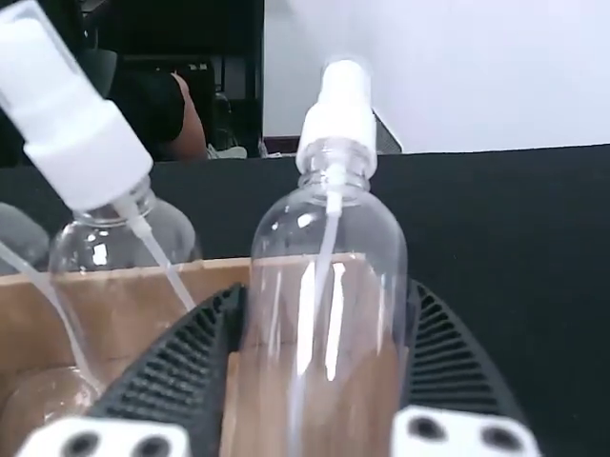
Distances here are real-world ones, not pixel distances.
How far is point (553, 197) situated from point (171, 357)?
0.283 meters

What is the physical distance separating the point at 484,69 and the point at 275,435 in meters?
0.773

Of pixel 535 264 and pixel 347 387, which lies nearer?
pixel 347 387

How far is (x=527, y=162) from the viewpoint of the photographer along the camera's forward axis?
0.323m

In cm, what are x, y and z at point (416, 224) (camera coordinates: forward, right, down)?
(26.9, 7.3, -0.1)

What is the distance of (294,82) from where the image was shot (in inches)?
62.74

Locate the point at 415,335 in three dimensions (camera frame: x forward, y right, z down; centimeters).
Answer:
(10.4, 2.8, 2.6)

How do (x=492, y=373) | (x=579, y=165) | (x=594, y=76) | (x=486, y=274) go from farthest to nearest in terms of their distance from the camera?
(x=594, y=76)
(x=579, y=165)
(x=486, y=274)
(x=492, y=373)

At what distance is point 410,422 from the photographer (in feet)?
0.253

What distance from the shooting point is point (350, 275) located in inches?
4.32

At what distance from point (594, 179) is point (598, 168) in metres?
0.014

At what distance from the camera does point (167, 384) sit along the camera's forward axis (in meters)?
0.092

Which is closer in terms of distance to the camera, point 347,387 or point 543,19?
point 347,387

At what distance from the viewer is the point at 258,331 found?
0.109 meters

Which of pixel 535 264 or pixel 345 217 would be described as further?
pixel 535 264

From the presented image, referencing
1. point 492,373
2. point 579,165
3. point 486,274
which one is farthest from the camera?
point 579,165

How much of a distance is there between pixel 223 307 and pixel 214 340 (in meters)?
0.011

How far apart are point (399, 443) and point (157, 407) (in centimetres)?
4.7

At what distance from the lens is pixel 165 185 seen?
313 mm

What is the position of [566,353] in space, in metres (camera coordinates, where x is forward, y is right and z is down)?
(0.205, 0.126, 0.061)

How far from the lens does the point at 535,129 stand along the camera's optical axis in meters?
0.641

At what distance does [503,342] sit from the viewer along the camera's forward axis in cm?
20.9

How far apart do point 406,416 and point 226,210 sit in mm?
228
